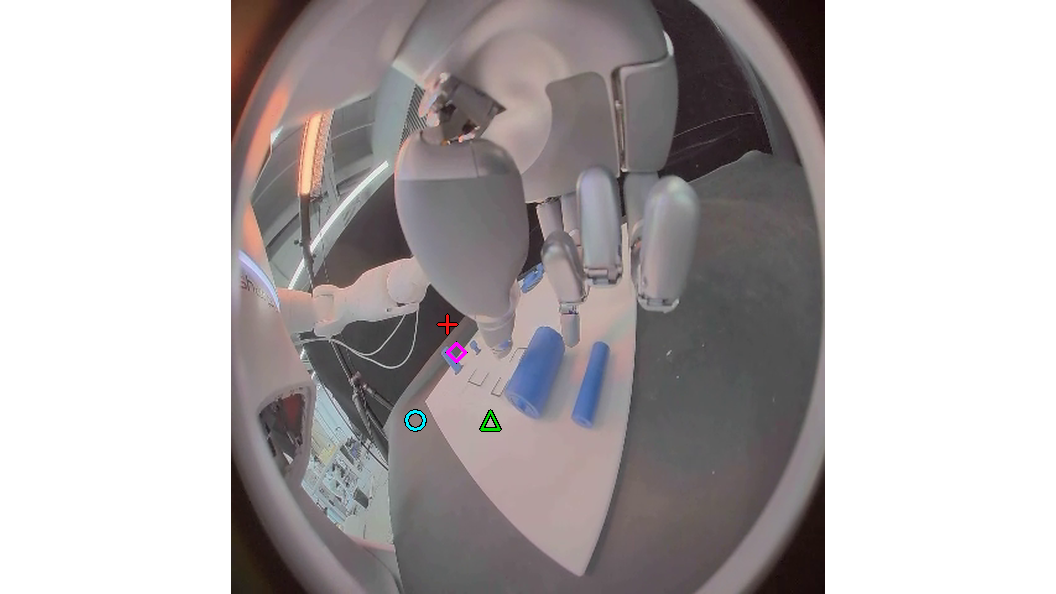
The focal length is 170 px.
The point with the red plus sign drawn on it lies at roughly 77 cm from the camera.
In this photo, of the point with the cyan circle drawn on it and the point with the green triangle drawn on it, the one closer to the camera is the point with the green triangle drawn on it.
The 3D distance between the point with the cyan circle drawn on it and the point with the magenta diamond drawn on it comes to 18 cm.
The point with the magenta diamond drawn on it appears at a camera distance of 42 cm.
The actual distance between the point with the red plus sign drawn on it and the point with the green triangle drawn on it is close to 73 cm.
